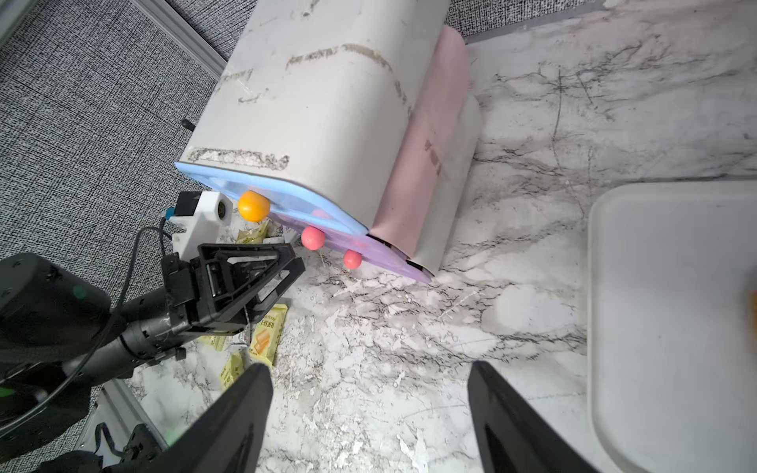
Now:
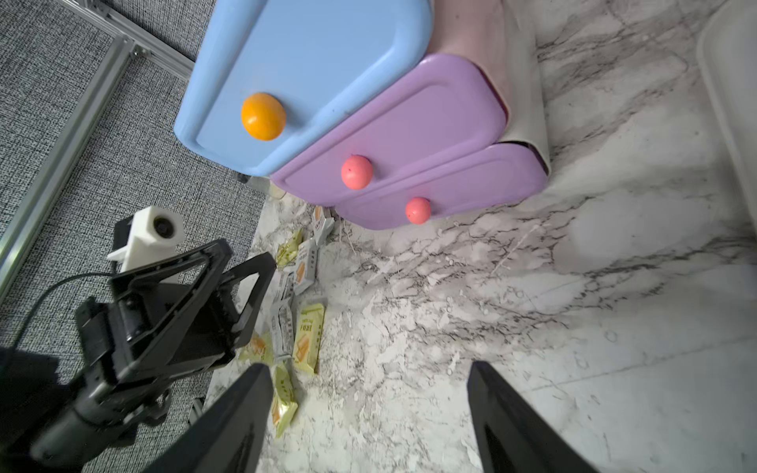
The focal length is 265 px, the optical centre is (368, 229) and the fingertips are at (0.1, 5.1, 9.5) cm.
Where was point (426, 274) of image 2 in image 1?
[388, 304]
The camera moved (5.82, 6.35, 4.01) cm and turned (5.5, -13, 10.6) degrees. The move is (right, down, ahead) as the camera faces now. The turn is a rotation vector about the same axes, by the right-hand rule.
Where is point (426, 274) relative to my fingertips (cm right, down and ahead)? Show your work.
Match in image 1: (388, 304)
Lens distortion: small, but non-square pixels can throw off triangulation
Depth by eye ≈ 27.4 cm
Right of the camera ≈ 6.1 cm
Down from the camera ≈ 4.4 cm
From the fingertips = (right, down, depth) − fingertips = (6.1, 4.4, 27.4) − (0.1, 5.1, 9.5) = (6.0, -0.7, 17.9) cm
Between the fingers? no
